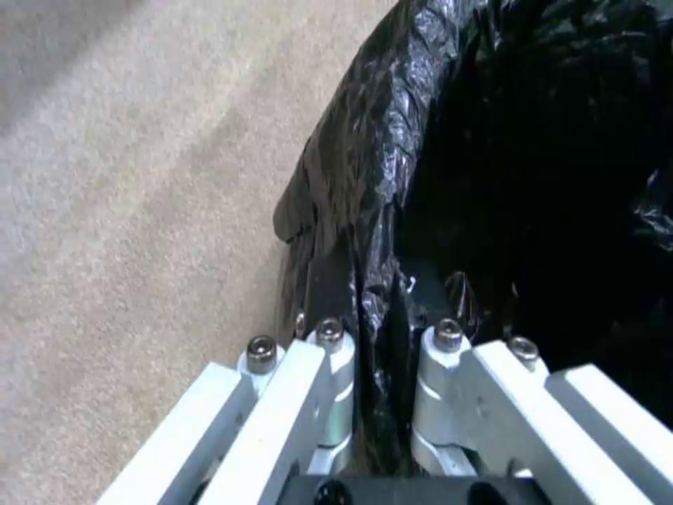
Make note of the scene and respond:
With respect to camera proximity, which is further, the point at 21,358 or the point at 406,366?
the point at 21,358

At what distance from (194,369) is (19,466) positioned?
151 millimetres

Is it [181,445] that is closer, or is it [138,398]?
[181,445]

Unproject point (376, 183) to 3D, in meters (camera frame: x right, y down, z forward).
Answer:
(0.013, -0.016, 0.107)

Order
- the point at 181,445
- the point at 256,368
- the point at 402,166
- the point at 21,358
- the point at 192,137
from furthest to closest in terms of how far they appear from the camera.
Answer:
the point at 192,137
the point at 21,358
the point at 402,166
the point at 256,368
the point at 181,445

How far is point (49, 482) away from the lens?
0.300 metres

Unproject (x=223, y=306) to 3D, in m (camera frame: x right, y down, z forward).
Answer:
(-0.119, 0.044, 0.364)

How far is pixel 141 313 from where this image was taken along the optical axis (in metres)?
0.345

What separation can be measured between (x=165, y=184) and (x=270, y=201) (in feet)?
0.376

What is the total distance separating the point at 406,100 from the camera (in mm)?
116

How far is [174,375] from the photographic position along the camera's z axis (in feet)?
1.112

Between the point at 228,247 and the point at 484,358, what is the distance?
13.46 inches

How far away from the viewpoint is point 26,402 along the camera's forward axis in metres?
0.308

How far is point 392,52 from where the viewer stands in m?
0.127

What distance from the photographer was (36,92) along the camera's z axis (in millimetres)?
363

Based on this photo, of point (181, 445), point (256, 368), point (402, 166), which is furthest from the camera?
point (402, 166)

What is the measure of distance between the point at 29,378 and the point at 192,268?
0.158 meters

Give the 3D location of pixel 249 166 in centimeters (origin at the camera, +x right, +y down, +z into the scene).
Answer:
(-10.1, -7.5, 40.3)

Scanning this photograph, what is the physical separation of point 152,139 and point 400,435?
0.386 m

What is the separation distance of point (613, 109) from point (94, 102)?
0.459 metres

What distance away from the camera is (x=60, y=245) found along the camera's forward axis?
0.340 m

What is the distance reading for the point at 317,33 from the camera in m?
0.465
